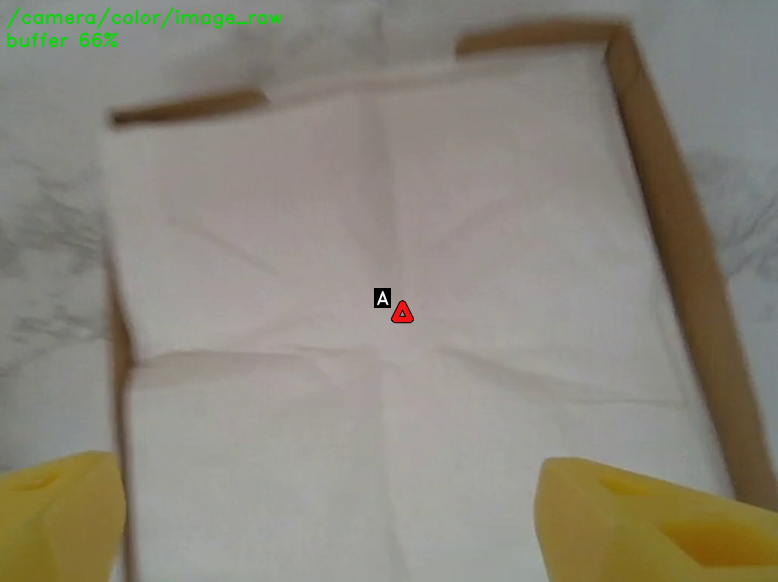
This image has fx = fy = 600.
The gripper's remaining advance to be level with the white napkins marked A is 0.122 metres.
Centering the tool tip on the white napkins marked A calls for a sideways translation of 0.027 metres right.
